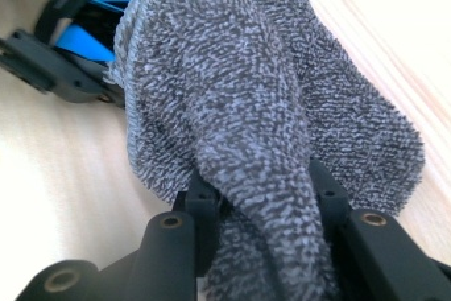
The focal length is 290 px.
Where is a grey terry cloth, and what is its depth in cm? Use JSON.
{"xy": [251, 98], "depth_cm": 8.9}
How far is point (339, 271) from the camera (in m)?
0.072
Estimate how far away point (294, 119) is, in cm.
9.0
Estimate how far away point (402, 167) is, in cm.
12.4
